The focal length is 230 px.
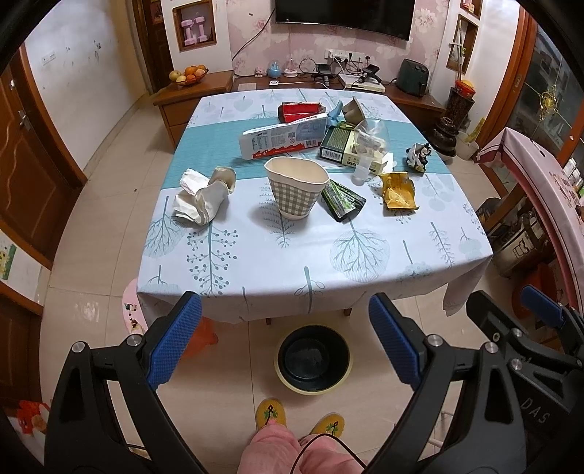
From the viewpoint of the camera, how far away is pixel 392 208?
386 millimetres

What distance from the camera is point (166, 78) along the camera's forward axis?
2.342 metres

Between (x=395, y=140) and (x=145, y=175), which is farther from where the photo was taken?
(x=145, y=175)

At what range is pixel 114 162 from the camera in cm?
159.1

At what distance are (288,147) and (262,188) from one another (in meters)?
0.121

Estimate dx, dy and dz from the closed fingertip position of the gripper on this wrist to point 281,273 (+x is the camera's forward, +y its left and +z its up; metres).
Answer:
(0.189, 0.007, -0.025)

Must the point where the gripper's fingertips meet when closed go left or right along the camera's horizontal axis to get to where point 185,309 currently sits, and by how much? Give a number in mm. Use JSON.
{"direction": "left", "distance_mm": 47}

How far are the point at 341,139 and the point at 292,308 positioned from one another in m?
0.352

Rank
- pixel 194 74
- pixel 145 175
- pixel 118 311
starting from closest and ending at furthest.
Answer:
pixel 118 311, pixel 194 74, pixel 145 175

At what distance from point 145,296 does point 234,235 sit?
0.181m

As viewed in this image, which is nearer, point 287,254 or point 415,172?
point 287,254

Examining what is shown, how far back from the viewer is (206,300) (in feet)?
1.022

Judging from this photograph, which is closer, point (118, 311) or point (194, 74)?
point (118, 311)

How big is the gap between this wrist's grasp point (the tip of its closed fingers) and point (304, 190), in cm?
20.4

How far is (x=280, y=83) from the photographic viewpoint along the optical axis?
1.489 meters

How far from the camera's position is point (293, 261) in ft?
1.078

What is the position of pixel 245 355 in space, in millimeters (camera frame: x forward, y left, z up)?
(842, 174, -525)

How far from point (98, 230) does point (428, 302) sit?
2.067 metres

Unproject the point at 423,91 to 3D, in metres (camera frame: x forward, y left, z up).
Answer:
(1.568, -1.311, 1.341)

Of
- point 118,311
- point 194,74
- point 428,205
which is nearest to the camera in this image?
point 428,205

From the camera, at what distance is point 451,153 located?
5.197 ft

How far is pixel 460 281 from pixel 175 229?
2.132 feet

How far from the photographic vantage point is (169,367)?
0.072 meters

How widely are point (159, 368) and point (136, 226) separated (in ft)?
4.740

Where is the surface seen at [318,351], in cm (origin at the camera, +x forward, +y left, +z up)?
(84.4, -13.3, -50.2)

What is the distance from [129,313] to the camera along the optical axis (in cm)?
61.9

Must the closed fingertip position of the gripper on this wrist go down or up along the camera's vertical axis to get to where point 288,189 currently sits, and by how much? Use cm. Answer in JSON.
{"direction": "up", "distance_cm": 9.6}
